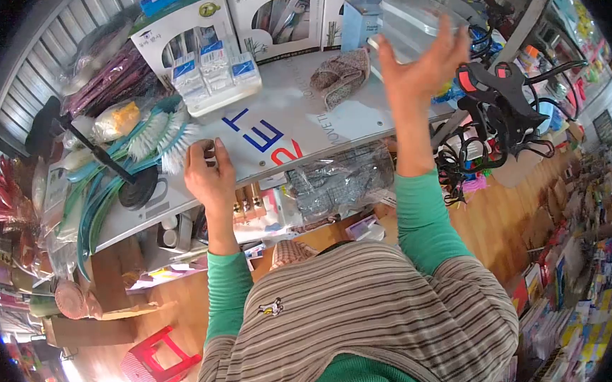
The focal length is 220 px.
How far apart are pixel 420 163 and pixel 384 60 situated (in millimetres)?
154

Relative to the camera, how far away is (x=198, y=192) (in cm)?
30.7

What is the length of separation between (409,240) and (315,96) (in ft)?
1.070

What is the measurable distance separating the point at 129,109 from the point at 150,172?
0.456ft

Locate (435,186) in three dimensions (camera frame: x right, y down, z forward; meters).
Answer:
(0.198, -0.008, 0.295)

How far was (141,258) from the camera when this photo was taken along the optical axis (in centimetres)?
66.3

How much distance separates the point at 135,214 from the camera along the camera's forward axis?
0.337 m

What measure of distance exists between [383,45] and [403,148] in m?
0.143

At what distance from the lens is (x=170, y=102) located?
0.370 m

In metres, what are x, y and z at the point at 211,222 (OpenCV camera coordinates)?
(-0.154, 0.051, 0.331)

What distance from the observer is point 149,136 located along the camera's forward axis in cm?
33.1

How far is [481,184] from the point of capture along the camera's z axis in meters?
0.991

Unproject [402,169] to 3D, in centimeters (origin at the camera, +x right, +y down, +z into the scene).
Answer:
(14.1, -3.3, 29.9)

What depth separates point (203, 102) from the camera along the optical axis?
358mm

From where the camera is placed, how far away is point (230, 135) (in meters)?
0.389

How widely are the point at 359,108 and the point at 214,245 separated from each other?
0.369 metres

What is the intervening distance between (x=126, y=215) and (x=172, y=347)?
141.0 cm

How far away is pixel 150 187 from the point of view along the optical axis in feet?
1.141
